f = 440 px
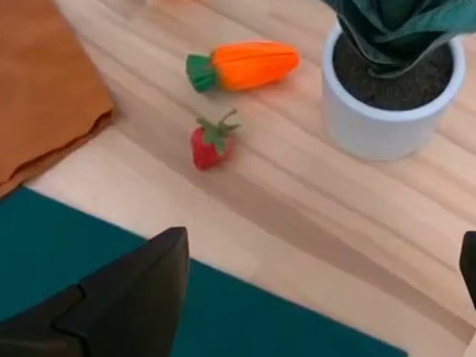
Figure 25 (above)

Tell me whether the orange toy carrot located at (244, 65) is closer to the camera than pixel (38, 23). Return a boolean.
True

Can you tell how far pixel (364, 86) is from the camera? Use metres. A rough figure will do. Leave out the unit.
0.29

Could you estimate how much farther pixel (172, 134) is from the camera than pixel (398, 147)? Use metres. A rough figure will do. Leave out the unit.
0.07

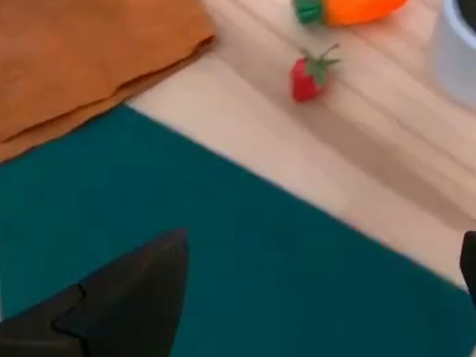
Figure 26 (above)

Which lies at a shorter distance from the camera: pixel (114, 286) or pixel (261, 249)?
pixel (114, 286)

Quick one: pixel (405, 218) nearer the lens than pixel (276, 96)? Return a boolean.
True

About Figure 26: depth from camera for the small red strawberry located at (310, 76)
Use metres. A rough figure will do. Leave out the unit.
0.33

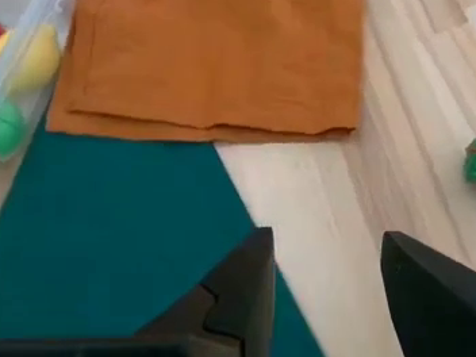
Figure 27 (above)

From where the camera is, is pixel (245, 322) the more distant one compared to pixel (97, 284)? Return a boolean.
False

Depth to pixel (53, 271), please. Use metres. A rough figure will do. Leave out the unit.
0.31

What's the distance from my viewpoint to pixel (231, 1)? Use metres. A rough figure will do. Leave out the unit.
0.35

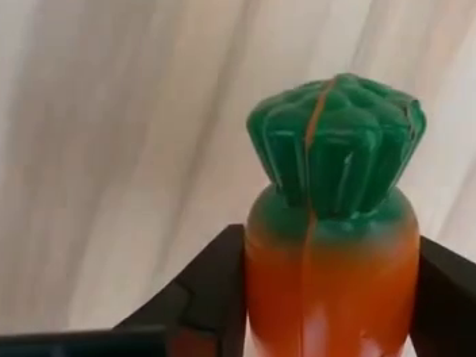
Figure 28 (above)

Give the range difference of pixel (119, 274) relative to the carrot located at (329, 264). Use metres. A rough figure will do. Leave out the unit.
0.06

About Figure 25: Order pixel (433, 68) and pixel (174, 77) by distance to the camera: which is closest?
pixel (433, 68)

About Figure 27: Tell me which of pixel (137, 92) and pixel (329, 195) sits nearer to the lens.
pixel (329, 195)

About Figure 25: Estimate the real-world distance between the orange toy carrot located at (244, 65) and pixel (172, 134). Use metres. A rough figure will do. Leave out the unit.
0.09

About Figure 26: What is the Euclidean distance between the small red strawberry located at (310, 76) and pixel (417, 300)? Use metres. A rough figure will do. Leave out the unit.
0.18

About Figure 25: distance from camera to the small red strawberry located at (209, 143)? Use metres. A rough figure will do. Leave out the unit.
0.34

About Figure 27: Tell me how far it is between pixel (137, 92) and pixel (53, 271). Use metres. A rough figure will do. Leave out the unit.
0.14

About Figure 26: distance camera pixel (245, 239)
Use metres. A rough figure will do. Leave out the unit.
0.34

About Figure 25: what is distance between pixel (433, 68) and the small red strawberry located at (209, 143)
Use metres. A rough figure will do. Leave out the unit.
0.17

